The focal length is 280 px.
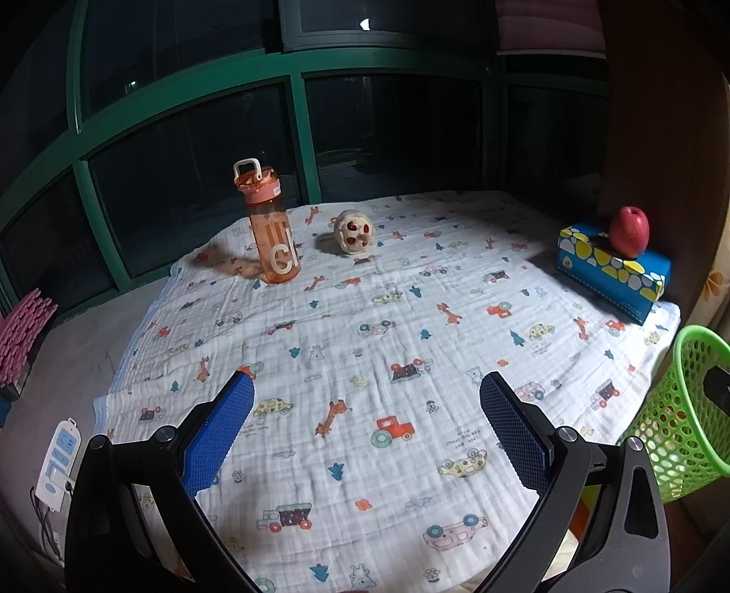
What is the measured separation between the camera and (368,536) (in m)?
0.174

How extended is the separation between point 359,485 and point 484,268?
41.8cm

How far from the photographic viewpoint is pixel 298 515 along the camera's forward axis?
0.633ft

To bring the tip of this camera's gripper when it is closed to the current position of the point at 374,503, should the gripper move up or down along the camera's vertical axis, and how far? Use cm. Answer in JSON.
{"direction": "down", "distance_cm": 15.2}

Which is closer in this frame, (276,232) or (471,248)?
(276,232)

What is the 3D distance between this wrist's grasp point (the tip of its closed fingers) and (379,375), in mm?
207

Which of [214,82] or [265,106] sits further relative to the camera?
[265,106]

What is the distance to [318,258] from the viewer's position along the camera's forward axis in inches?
22.76

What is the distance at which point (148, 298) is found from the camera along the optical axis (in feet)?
1.769

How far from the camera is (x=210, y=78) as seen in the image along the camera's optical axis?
0.417m

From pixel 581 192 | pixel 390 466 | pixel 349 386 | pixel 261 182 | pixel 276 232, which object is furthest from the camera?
pixel 581 192

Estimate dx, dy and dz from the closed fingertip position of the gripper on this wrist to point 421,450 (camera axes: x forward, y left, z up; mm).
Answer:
(112, -53, -118)

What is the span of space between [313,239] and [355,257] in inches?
5.99

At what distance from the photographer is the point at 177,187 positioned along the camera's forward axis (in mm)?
552

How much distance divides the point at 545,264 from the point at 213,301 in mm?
657

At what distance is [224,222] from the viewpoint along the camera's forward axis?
65.4cm

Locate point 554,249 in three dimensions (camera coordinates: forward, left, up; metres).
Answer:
(0.521, -0.416, 0.101)

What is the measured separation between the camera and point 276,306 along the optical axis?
1.493 ft

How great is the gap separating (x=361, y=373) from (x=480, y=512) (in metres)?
0.212

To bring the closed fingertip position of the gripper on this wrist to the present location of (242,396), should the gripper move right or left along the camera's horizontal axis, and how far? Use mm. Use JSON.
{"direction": "left", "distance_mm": 48}

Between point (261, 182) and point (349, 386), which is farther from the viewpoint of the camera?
point (261, 182)

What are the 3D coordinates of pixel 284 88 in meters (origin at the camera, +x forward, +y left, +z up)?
(0.516, 0.196, 0.492)

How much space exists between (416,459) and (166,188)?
76.4cm

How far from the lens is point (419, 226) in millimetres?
662

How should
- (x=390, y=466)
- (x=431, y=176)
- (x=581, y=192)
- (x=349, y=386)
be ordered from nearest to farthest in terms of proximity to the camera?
(x=390, y=466)
(x=349, y=386)
(x=581, y=192)
(x=431, y=176)

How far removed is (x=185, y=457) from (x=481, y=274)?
0.498 metres

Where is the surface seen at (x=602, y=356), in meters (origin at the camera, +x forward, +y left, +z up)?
(0.279, -0.323, -0.084)
